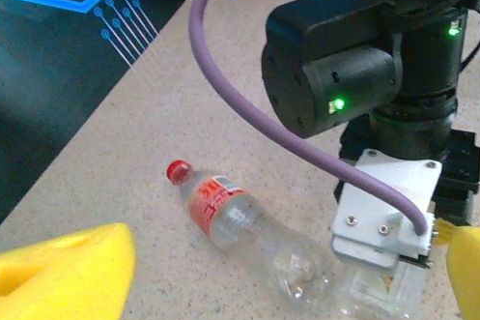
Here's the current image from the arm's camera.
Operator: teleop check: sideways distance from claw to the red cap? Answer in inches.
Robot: 5.4 inches left
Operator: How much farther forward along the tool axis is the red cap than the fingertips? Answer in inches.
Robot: about 12.1 inches
